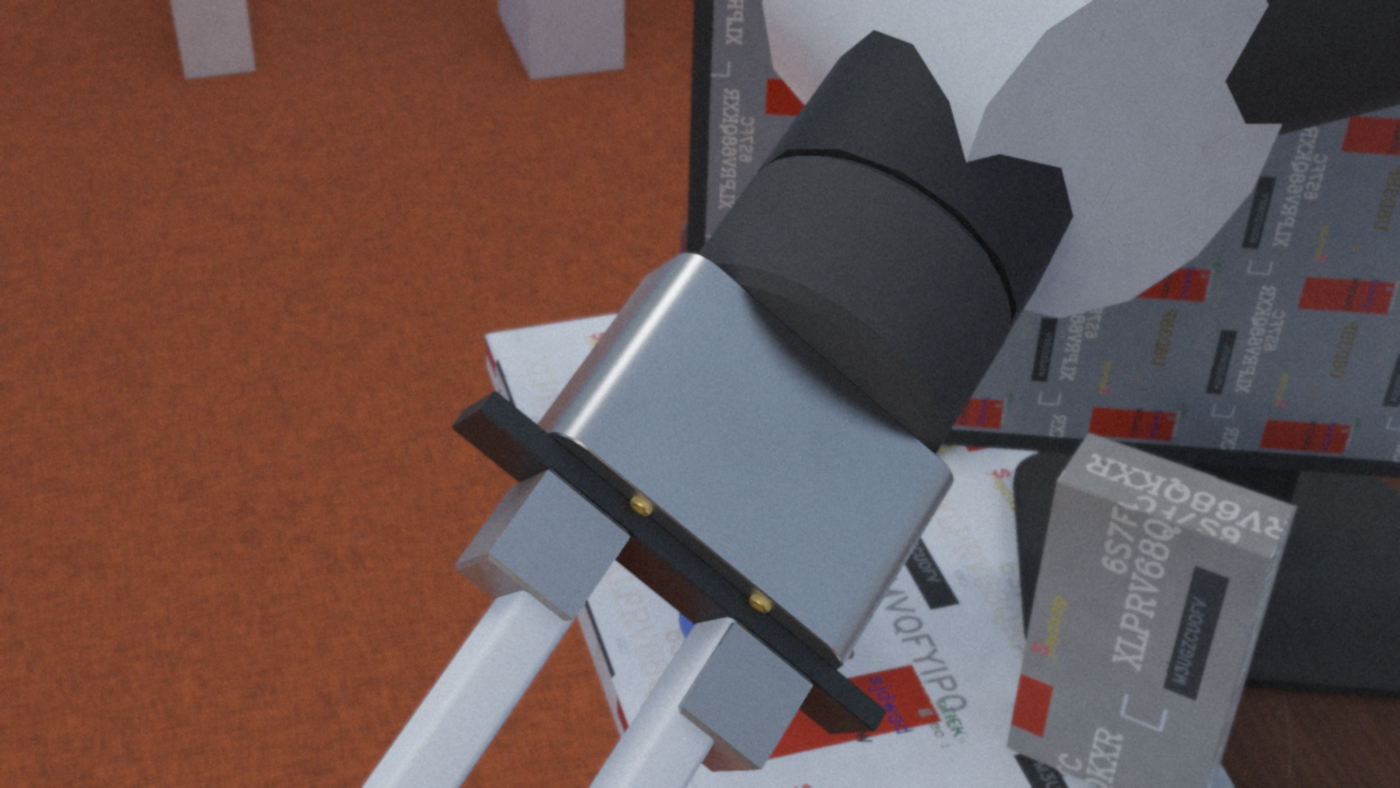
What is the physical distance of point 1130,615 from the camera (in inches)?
32.53

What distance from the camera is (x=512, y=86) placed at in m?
3.300

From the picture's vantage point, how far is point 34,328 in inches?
106.19

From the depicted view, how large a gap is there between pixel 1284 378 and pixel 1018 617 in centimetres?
18.4

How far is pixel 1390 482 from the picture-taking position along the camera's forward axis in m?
1.077

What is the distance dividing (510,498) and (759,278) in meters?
0.072

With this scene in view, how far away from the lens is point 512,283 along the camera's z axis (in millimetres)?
2820

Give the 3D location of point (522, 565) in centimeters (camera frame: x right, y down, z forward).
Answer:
(-3.6, 3.5, 38.4)

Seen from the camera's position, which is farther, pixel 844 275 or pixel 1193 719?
pixel 1193 719

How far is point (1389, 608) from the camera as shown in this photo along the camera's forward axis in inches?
38.61

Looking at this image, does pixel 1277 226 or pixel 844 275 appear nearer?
pixel 844 275

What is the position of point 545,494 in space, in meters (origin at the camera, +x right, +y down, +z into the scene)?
(-0.032, 0.021, 0.389)

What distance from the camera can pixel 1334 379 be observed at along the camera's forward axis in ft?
3.026

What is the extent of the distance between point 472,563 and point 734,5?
1.592 feet

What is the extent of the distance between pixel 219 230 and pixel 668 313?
2627 mm

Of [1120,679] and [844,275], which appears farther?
[1120,679]

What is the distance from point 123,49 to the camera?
11.050 feet

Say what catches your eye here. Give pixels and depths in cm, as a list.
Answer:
- box (1144, 619): 82.3 cm
